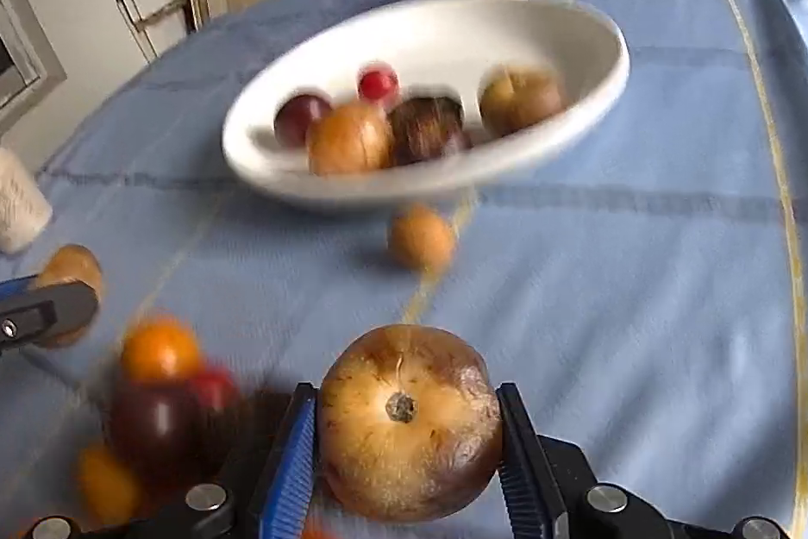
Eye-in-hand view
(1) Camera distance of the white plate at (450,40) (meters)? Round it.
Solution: 0.39 m
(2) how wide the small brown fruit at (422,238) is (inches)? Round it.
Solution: 1 in
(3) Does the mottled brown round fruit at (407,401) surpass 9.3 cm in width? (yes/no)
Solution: No
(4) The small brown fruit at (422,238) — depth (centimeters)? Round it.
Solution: 22 cm
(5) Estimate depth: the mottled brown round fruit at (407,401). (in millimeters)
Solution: 108 mm
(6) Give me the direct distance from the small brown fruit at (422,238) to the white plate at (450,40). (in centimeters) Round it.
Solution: 24 cm
